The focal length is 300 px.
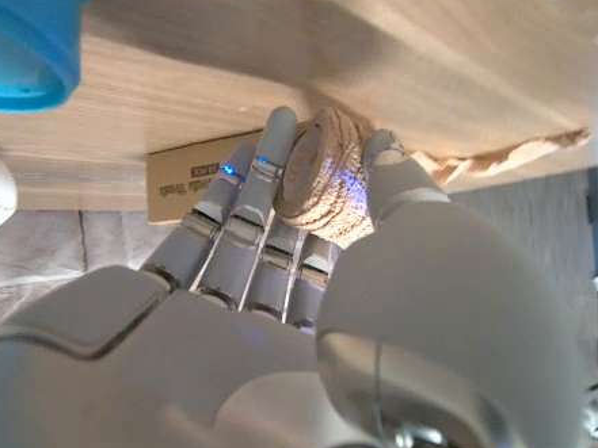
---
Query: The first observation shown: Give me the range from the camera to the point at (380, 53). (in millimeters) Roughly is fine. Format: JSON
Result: {"result_mm": 180}
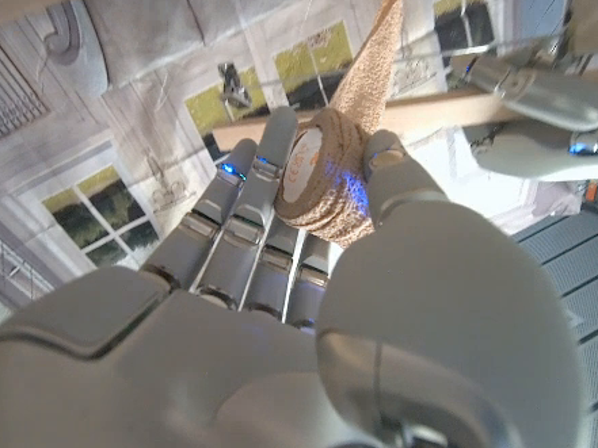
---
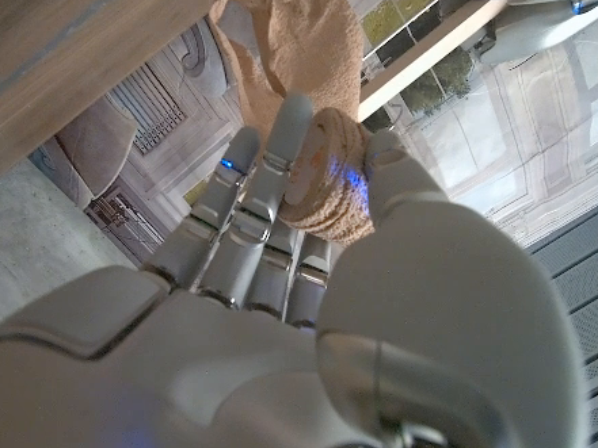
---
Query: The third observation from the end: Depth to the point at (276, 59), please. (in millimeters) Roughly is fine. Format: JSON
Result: {"result_mm": 174}
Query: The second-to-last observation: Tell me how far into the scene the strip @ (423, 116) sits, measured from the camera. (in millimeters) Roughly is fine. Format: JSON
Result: {"result_mm": 294}
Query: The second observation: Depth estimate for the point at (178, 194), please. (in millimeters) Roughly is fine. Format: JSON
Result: {"result_mm": 654}
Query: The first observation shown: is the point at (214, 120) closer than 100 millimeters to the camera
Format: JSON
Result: {"result": false}
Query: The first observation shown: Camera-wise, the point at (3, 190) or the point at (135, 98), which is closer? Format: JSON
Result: {"result": "point at (135, 98)"}
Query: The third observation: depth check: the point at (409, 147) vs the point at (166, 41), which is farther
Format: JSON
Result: {"result": "point at (409, 147)"}
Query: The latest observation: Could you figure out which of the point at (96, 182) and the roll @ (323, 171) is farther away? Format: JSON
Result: {"result": "point at (96, 182)"}
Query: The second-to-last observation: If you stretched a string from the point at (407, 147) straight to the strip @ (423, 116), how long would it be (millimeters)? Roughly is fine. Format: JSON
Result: {"result_mm": 448}
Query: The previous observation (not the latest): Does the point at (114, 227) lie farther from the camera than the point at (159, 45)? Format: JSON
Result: {"result": true}
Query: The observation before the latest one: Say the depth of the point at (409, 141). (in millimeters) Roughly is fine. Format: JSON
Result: {"result_mm": 716}
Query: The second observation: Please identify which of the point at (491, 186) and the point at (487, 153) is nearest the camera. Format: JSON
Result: {"result": "point at (487, 153)"}
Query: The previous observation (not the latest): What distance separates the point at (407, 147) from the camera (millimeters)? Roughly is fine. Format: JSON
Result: {"result_mm": 717}
